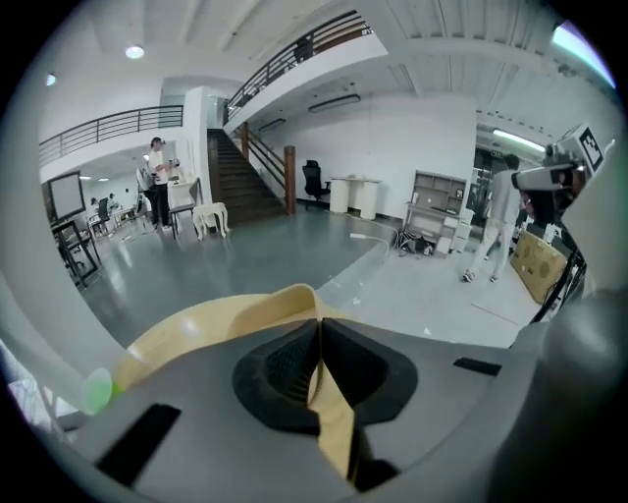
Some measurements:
**Compare the spot at x=386, y=301 with the spot at x=202, y=244: which one is closer to the camera?**
the spot at x=386, y=301

**I need to know if the spot at x=274, y=224 is closer than 1 m to the camera. Yes or no?**
no

**Based on this photo, what's the distance between the spot at x=232, y=219 and the spot at x=274, y=224? I need it in meters.**
0.73 m

**Can you see whether the spot at x=383, y=139 or the spot at x=192, y=189 is farther from the camera?**
the spot at x=383, y=139

**Next, the distance between the spot at x=383, y=139 and the spot at x=371, y=245. I need it in meters.**
2.34 m

